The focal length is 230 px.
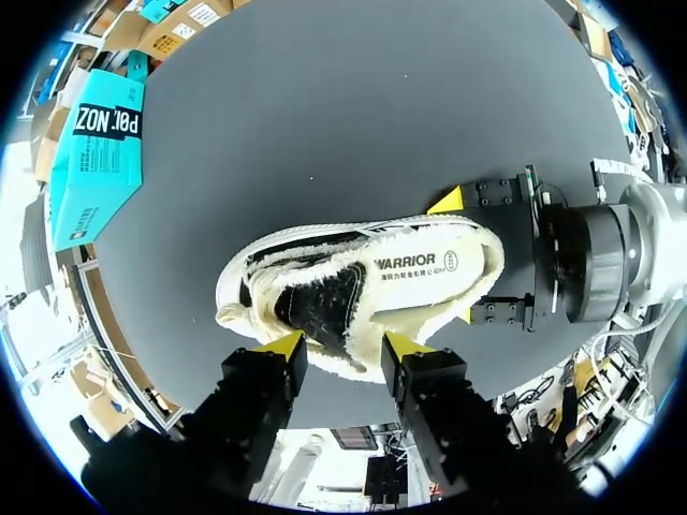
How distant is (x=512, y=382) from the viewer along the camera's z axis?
218 millimetres

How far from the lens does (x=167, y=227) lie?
0.24m

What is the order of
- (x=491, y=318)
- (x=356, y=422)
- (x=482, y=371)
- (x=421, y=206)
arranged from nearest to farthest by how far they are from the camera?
(x=491, y=318) → (x=421, y=206) → (x=482, y=371) → (x=356, y=422)

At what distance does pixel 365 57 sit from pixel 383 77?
3.4 cm

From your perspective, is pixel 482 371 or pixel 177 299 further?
pixel 177 299

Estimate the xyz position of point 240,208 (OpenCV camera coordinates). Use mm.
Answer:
(-110, -46, 219)

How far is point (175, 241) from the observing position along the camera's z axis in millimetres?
242

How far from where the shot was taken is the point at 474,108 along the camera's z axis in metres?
0.17

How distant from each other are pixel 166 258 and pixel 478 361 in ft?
1.42

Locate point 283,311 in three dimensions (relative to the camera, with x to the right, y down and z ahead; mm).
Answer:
(-40, 39, 142)

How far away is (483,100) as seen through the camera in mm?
162

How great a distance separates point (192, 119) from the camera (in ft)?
0.68

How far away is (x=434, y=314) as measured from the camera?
15.8 cm

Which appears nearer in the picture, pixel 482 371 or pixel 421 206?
pixel 421 206

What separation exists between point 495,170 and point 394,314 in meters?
0.17

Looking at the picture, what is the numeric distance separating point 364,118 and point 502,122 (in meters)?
0.15

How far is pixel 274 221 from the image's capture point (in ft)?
0.71

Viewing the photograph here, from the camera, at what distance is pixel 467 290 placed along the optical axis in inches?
6.54

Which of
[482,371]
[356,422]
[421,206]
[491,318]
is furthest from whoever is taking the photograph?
[356,422]

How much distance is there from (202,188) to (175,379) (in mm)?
398

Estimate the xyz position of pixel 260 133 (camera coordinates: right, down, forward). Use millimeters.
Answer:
(-88, -123, 201)

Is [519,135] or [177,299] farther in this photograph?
[177,299]

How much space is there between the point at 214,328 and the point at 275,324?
18.4 cm
